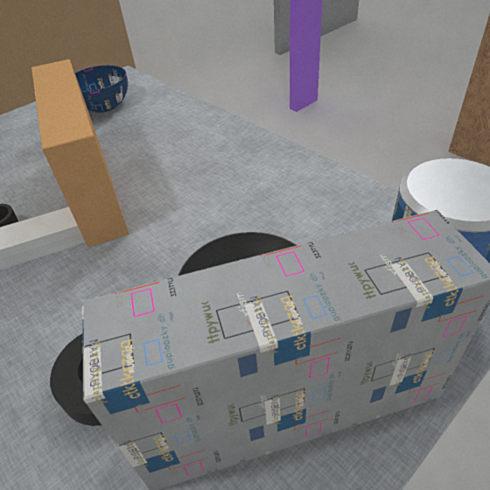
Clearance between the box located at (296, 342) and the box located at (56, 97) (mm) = 186
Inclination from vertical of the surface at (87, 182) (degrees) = 0
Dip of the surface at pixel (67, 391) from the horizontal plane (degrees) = 0
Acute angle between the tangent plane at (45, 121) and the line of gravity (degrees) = 90
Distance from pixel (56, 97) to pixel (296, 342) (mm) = 351
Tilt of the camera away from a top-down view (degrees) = 46
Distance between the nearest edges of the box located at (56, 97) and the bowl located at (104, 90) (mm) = 75
